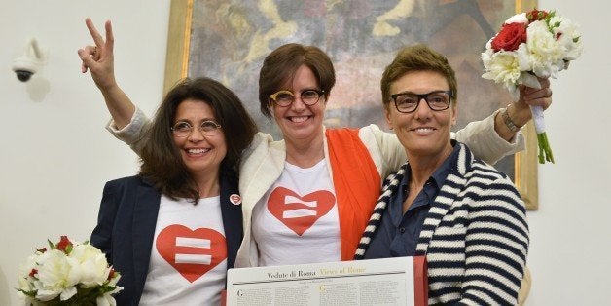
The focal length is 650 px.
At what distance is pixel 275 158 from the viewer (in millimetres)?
2404

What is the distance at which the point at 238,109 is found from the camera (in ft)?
8.00

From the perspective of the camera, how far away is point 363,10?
3.86m

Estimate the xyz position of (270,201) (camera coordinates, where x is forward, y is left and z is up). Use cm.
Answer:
(229, 12, -17)

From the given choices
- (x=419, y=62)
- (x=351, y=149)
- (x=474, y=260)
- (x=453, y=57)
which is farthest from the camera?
(x=453, y=57)

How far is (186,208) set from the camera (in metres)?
2.28

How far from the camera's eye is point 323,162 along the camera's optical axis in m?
2.39

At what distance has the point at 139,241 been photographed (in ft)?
7.14

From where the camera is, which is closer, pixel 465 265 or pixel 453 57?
pixel 465 265

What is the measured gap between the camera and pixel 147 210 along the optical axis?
2.25 meters

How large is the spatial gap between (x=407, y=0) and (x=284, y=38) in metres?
0.77

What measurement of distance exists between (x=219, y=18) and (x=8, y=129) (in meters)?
1.55

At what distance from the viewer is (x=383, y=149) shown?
241 centimetres

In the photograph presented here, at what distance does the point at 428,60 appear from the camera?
2010 millimetres

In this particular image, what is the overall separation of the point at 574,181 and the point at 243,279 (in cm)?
222

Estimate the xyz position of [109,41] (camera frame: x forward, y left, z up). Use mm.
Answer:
(2402, 730, 415)

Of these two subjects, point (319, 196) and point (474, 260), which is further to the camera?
point (319, 196)

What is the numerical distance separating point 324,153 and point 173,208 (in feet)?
1.92

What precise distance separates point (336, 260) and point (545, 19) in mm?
998

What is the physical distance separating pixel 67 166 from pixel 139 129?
1.81 meters

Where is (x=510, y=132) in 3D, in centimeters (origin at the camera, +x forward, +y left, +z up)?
(212, -67, 7)

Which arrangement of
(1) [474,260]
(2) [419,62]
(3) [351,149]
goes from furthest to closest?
(3) [351,149], (2) [419,62], (1) [474,260]

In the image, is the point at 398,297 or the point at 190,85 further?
the point at 190,85
